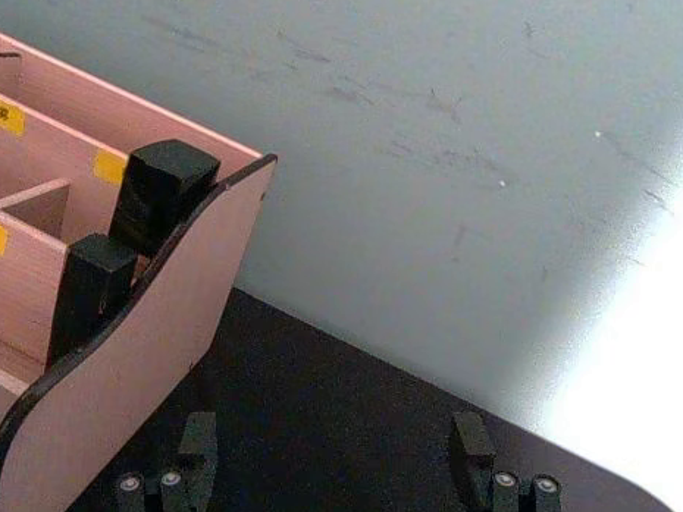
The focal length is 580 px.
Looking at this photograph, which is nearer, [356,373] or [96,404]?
[96,404]

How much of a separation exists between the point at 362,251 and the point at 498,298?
102 mm

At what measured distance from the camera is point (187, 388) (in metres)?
0.334

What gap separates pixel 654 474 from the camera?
43.9 centimetres

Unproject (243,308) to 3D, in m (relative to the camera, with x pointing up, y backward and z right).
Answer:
(-0.039, -0.426, -0.073)

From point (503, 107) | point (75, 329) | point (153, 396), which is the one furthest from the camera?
point (503, 107)

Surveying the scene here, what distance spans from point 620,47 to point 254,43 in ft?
0.743

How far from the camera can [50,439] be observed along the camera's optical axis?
0.195 meters

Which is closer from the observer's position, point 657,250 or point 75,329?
point 75,329

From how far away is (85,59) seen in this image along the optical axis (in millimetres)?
419

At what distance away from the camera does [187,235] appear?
23.1 cm

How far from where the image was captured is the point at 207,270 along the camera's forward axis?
285 mm

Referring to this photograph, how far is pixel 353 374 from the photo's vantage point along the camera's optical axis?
1.334 feet

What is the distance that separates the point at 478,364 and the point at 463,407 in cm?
3.5

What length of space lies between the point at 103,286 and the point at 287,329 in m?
0.235

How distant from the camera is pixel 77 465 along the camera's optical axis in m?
0.232

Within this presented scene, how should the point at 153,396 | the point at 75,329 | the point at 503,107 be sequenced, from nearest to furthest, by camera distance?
the point at 75,329
the point at 153,396
the point at 503,107

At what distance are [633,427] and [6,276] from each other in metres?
0.418

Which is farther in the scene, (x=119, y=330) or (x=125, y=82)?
(x=125, y=82)

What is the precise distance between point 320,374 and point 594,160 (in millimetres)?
223

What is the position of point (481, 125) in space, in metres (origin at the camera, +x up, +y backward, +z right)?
(0.084, -0.376, 0.089)

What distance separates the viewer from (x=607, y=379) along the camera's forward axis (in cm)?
42.0

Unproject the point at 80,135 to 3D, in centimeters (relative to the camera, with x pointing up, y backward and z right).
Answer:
(5.9, -27.3, -12.7)
